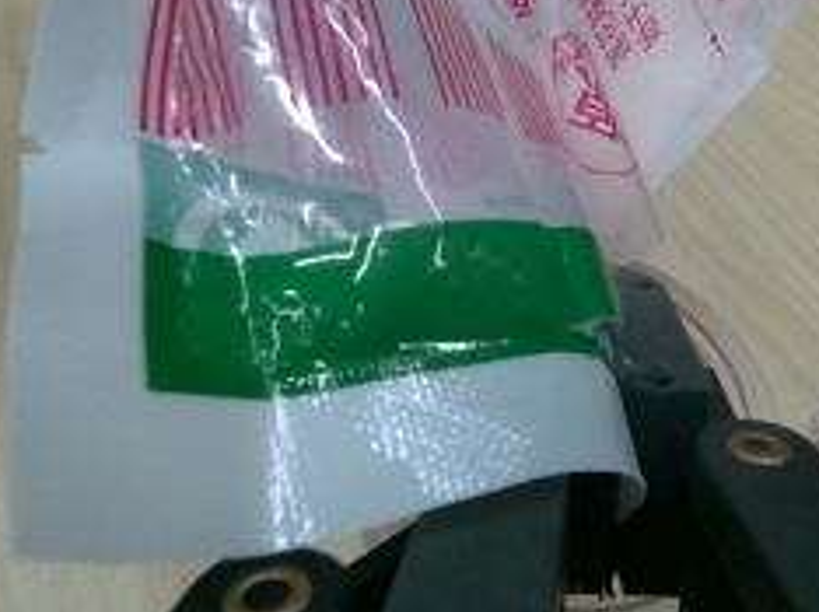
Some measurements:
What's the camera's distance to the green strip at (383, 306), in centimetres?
8.0
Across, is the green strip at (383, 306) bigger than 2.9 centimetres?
No.
